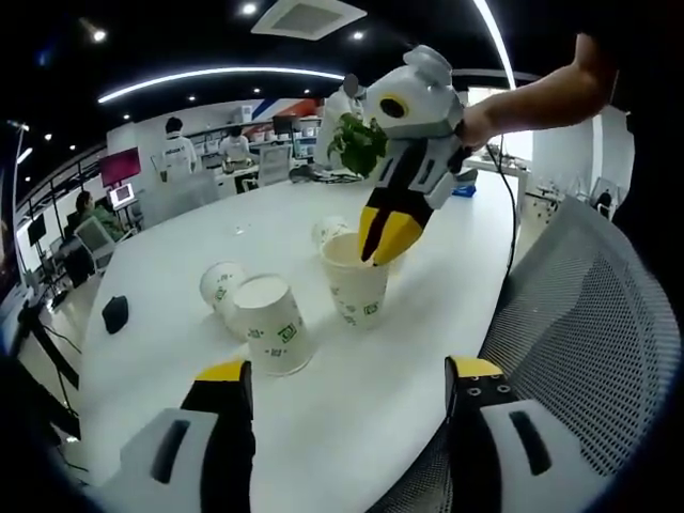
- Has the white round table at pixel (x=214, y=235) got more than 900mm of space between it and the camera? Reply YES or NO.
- NO
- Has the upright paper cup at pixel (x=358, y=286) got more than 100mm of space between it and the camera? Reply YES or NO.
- YES
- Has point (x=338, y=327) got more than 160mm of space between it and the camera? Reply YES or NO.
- YES
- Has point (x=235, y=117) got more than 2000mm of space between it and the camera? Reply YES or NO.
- YES
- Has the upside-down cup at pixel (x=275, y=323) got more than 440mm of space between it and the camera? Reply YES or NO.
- NO
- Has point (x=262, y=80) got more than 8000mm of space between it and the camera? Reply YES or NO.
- NO
